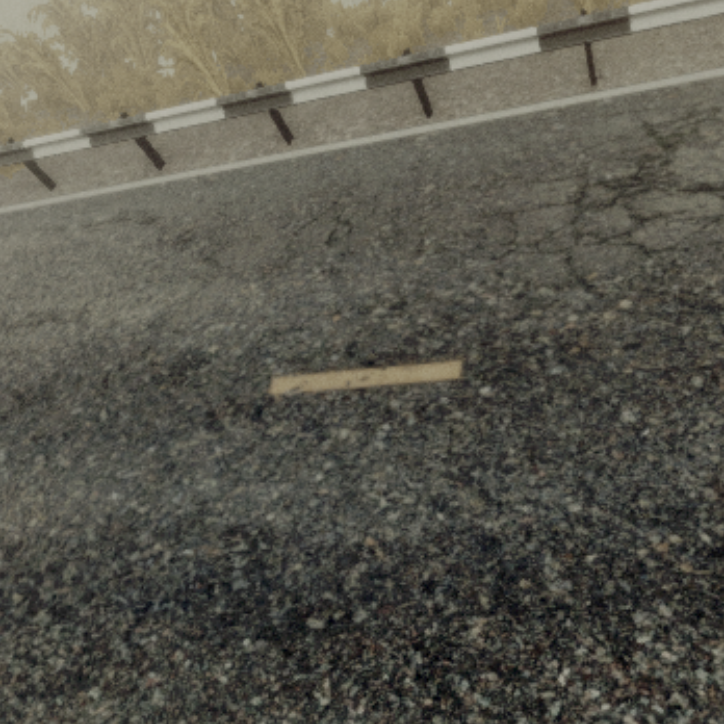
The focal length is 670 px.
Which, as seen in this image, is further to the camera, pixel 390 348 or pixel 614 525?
pixel 390 348

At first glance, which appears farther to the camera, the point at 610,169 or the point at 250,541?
the point at 610,169

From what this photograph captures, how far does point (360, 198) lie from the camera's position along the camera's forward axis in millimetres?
7371

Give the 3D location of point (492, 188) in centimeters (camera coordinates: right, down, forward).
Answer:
(136, -179, 661)

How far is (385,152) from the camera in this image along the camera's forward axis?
778 cm

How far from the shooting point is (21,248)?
9568mm

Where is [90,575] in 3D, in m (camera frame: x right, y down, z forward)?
(-2.07, 1.66, 5.82)

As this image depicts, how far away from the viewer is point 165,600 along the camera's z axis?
5398mm

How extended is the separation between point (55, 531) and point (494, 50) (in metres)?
6.34

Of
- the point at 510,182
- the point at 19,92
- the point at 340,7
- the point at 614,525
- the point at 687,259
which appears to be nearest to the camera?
the point at 614,525

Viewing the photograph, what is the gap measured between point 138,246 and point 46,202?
2654mm

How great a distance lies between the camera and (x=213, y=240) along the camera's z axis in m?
7.96

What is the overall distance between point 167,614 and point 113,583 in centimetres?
63

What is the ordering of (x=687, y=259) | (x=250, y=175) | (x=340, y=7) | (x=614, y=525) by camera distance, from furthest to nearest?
1. (x=340, y=7)
2. (x=250, y=175)
3. (x=687, y=259)
4. (x=614, y=525)

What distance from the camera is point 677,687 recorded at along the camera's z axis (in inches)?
143

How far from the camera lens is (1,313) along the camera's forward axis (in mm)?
8685

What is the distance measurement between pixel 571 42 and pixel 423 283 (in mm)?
3212

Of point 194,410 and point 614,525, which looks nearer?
point 614,525

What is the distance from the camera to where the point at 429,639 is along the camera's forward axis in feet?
14.4

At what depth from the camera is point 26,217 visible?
1017 centimetres

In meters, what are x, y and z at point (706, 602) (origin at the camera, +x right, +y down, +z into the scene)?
(2.05, 1.42, 3.76)

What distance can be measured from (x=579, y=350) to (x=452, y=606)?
2100 millimetres

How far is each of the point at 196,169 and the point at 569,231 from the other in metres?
5.52
